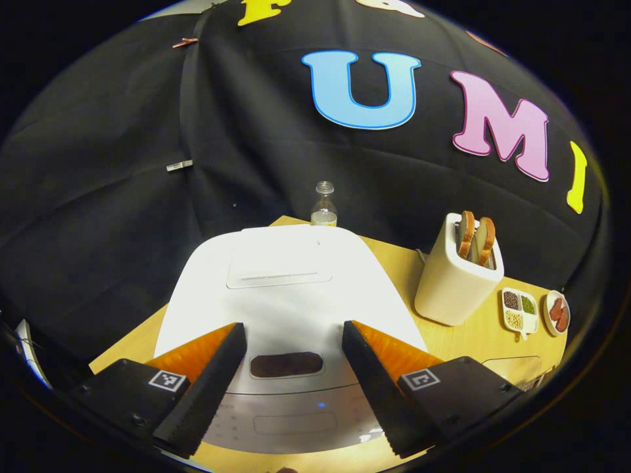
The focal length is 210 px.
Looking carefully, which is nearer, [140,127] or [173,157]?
[140,127]

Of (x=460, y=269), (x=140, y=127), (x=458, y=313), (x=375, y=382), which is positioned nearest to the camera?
(x=375, y=382)

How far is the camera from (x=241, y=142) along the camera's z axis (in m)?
0.604

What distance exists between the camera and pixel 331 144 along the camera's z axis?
1.755ft

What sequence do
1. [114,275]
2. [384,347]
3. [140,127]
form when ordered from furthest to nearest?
1. [114,275]
2. [140,127]
3. [384,347]

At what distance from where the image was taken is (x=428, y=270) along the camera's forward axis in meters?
0.385

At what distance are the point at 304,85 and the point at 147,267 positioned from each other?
906mm

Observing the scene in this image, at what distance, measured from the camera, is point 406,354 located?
9.8 cm

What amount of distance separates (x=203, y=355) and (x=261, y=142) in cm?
65.0

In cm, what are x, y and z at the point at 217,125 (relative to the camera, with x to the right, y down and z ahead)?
(-32.7, -45.0, 58.2)

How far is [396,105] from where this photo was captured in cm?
40.7

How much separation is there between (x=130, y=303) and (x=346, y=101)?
109.5cm

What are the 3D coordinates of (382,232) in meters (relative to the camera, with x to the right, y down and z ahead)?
(0.203, -0.015, 0.615)

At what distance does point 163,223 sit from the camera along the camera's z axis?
2.117ft

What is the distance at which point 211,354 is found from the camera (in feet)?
0.316

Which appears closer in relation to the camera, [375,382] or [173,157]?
[375,382]

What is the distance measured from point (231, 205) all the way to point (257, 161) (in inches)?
9.31

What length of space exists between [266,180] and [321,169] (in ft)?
0.641

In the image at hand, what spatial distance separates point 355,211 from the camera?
613 millimetres

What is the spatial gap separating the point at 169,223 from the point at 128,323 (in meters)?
0.536

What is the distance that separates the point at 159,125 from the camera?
0.488m

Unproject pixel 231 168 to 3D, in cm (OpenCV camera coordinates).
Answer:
(-29.3, -27.7, 66.6)

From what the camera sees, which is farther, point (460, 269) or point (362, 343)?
point (460, 269)
